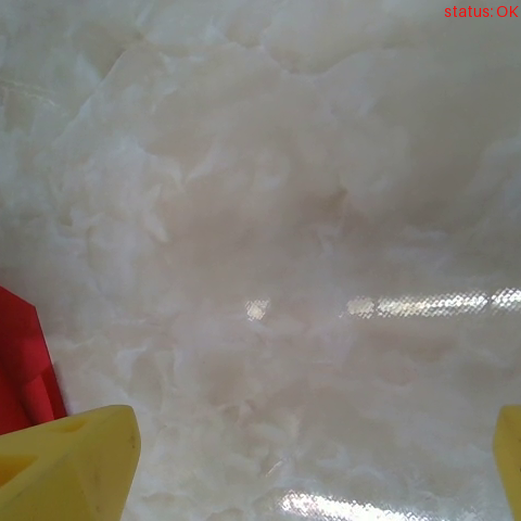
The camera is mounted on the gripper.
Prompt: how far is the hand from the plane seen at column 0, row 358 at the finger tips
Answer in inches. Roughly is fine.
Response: 9in.

